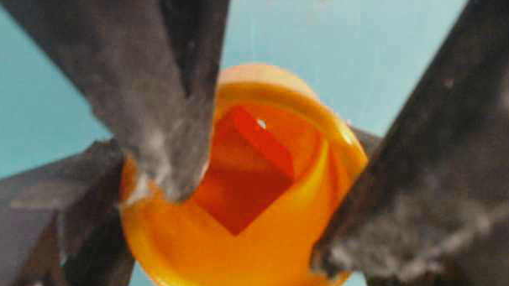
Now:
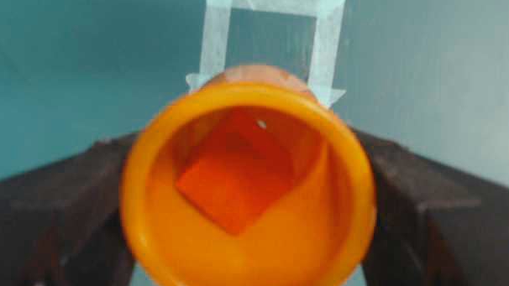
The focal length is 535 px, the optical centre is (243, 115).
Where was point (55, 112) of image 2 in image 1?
hidden
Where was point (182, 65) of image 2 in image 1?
hidden
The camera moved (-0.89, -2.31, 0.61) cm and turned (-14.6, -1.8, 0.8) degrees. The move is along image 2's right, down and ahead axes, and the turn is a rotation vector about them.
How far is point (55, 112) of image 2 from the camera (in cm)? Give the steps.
In image 1: hidden, so can't triangulate
Depth by eye ~ 24.3 cm
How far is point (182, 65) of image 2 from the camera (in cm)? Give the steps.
In image 1: hidden, so can't triangulate
Depth by eye ~ 23.6 cm
